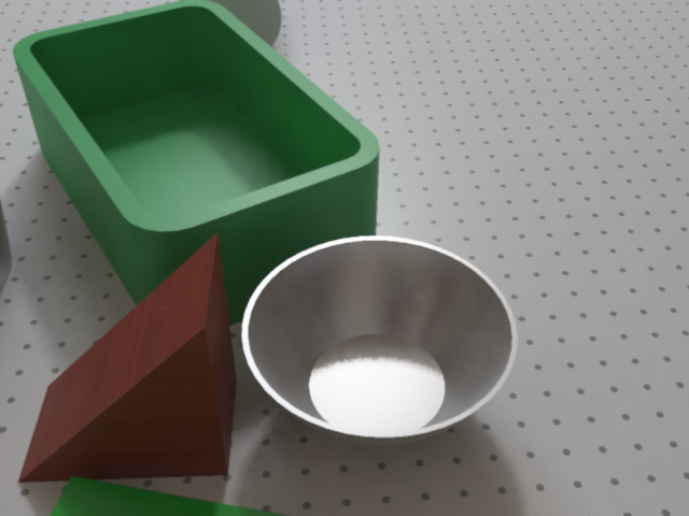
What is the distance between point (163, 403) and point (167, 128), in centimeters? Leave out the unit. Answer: 20.5
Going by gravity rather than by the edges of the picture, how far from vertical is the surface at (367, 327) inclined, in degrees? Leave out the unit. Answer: 39
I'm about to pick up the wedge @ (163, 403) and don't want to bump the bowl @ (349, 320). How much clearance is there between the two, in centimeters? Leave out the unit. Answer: 0.6
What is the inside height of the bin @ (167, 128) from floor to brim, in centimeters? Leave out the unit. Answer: 4.7
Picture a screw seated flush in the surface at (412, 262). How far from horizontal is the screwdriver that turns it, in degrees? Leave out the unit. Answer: 28
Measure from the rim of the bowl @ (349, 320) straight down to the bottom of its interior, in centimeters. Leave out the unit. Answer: 3.1
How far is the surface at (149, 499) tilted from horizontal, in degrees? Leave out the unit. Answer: 0
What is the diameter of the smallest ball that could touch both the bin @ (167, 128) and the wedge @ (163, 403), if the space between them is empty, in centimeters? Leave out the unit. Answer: 2.1
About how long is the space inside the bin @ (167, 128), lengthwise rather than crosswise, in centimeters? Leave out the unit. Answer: 15.8
